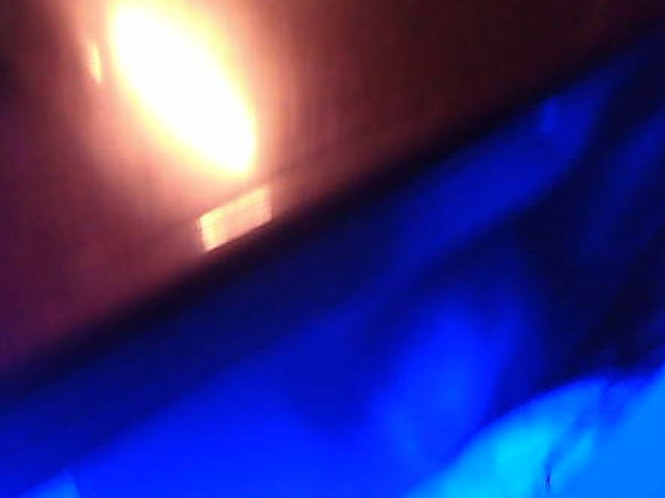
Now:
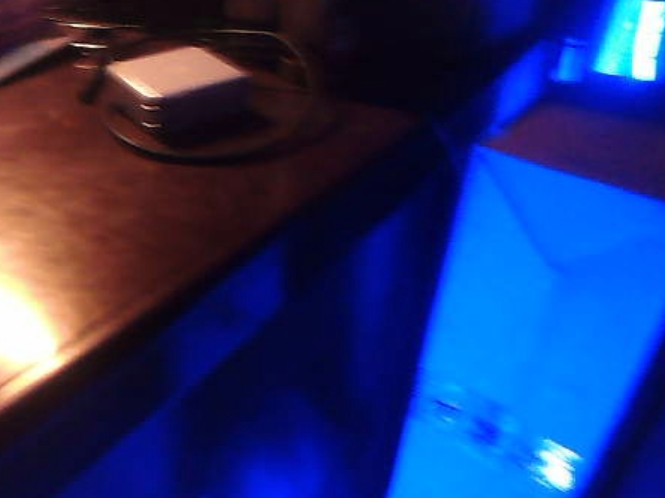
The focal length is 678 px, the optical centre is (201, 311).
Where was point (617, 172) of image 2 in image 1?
out of view
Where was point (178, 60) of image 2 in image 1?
out of view
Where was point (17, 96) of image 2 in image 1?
out of view
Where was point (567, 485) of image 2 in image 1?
out of view
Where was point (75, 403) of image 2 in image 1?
[387, 217]
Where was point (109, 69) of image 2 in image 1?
out of view
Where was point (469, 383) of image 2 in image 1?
out of view
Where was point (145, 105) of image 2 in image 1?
out of view
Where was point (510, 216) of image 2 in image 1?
out of view
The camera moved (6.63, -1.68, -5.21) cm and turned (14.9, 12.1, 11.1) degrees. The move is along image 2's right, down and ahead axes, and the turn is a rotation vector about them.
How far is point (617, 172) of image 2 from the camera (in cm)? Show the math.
Match in image 1: out of view, so can't triangulate
Depth ≈ 34.2 cm
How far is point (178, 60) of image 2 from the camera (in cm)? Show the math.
Match in image 1: out of view, so can't triangulate
Depth ≈ 51.2 cm
